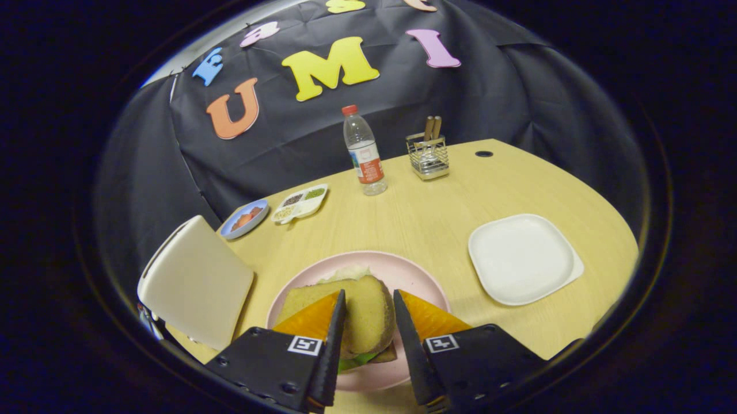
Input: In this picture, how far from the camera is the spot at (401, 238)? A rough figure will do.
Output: Close to 28 cm.
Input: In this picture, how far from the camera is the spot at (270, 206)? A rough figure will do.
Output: Close to 57 cm.
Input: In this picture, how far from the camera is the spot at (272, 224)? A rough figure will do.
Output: Close to 44 cm.
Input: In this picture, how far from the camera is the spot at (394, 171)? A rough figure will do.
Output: Close to 55 cm.
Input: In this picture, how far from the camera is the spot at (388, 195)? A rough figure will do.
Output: Close to 42 cm.
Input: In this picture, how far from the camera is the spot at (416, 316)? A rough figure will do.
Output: Close to 9 cm.
